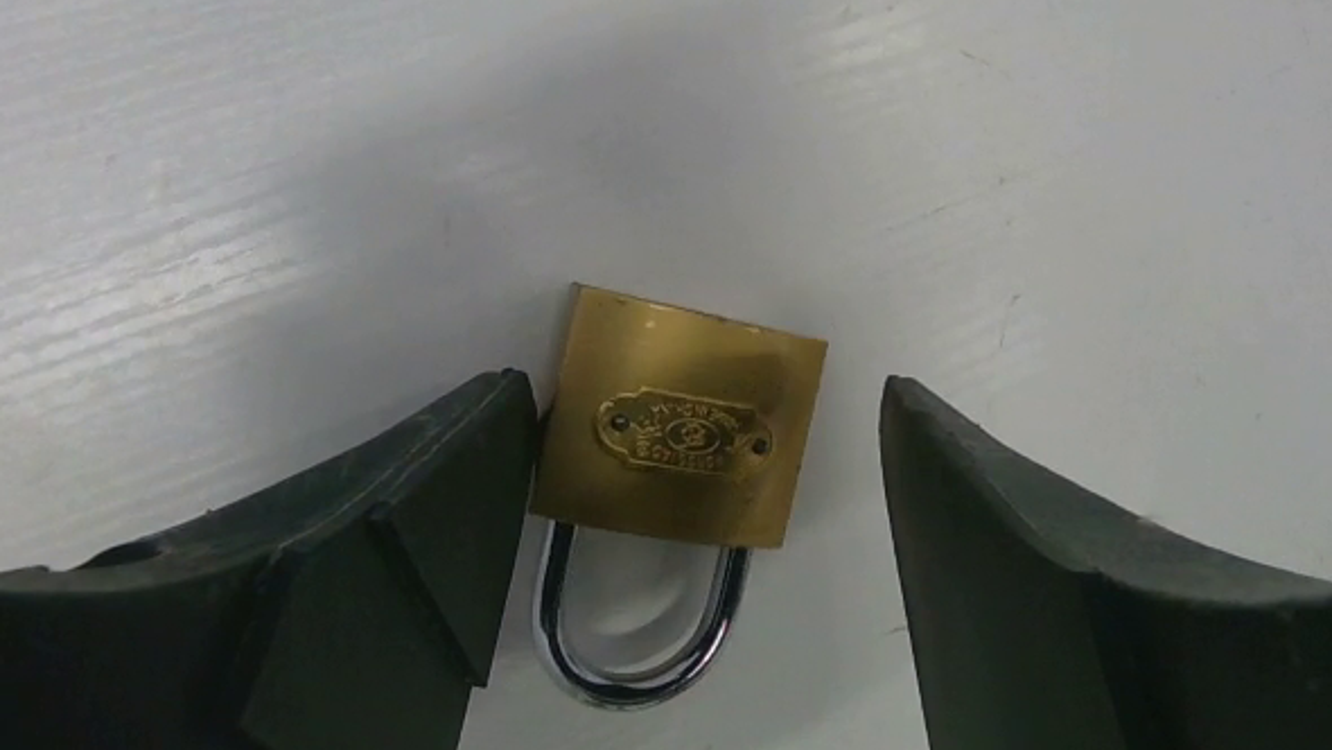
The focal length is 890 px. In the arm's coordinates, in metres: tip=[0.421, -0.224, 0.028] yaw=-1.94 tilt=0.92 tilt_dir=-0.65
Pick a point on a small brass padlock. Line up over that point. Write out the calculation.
Small brass padlock: pixel (682, 443)
Where the gripper would land: (696, 385)
Error right in the picture ≈ -0.002 m
Error up in the picture ≈ -0.011 m
Picture right, in the arm's axes = (cos(yaw), sin(yaw)) = (cos(-1.94), sin(-1.94)) = (-0.361, -0.933)
Picture up, in the arm's axes = (-sin(yaw), cos(yaw)) = (0.933, -0.361)
Move = error right · picture right + error up · picture up = -0.002 · (-0.361, -0.933) + (-0.011) · (0.933, -0.361) = (-0.010, 0.006) m
Goal = tip + move = (0.421, -0.224) + (-0.010, 0.006) = (0.411, -0.218) m
Distance to move = √((-0.010)² + 0.006²) = 0.012 m
Lined up before moving (within 0.02 m)? 0.012 < 0.02, so yes
